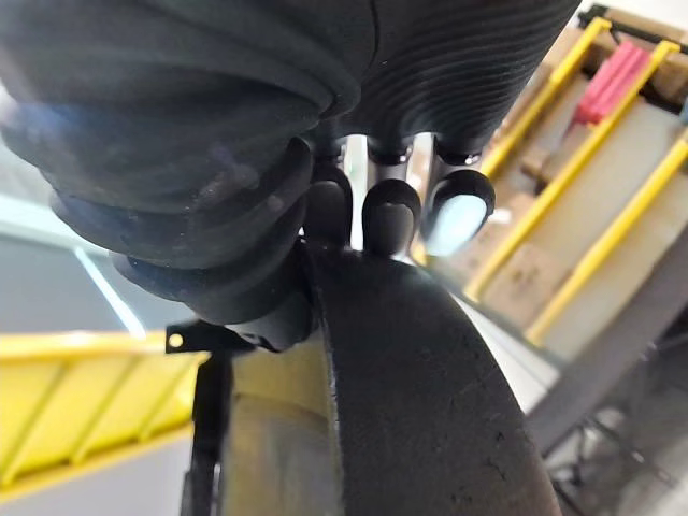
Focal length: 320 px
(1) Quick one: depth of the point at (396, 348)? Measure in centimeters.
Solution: In camera coordinates, the point at (396, 348) has a depth of 6.7 centimeters.
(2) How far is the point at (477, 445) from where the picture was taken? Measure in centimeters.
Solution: The distance between the lens and the point at (477, 445) is 6.0 centimeters.
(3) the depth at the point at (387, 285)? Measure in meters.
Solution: Along the camera's viewing axis, the point at (387, 285) is 0.082 meters out.
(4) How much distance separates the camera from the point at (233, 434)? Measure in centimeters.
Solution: In camera coordinates, the point at (233, 434) has a depth of 14.2 centimeters.
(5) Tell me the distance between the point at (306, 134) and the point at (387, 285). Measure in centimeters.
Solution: From the point at (306, 134) to the point at (387, 285) it is 5.0 centimeters.
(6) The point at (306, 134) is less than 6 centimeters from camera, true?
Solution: Nope.
